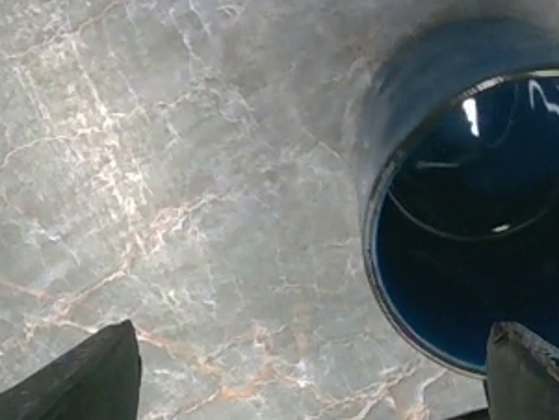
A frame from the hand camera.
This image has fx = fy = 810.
Q1. Find the depth of the point at 314,199.
A: 1.250 meters
B: 0.291 meters
C: 0.473 meters
D: 0.769 meters
A1. B

Q2. How far is the point at 441,160 located from the point at 314,199?
A: 0.028 meters
B: 0.047 meters
A2. B

Q3. Report the depth value at the point at 97,298.
A: 0.146 meters
B: 0.308 meters
C: 0.212 meters
A3. B

